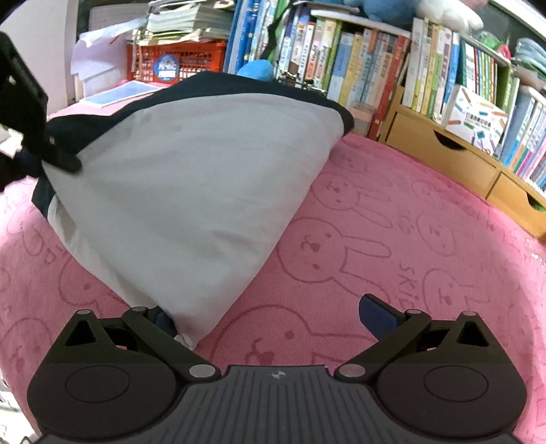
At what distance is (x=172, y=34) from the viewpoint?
15.50 inches

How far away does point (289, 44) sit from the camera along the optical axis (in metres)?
0.42

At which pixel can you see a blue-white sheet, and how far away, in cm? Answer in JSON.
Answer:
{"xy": [119, 92], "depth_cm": 49.1}

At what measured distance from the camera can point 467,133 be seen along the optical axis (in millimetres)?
341

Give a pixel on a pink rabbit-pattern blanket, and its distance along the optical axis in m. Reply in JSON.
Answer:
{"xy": [392, 239], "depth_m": 0.240}

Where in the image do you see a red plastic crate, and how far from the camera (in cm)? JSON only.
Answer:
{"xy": [177, 63], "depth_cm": 48.6}

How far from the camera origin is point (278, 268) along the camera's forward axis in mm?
193

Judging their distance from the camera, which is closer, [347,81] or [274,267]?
[274,267]

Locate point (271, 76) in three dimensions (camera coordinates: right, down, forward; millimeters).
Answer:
(-11, -302, 429)

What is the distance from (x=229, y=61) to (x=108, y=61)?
1.261 feet

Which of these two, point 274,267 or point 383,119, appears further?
point 383,119

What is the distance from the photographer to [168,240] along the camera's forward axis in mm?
128

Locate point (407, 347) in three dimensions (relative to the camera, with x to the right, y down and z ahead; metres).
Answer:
(0.039, 0.034, 0.064)

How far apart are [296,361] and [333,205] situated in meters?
0.17

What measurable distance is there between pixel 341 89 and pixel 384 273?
41.1 cm

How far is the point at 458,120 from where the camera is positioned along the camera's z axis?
1.108 ft

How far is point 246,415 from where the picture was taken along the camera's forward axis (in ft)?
0.14

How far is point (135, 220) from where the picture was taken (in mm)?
132

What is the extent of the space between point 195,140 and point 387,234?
0.20m

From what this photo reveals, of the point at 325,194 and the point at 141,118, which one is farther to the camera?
the point at 325,194
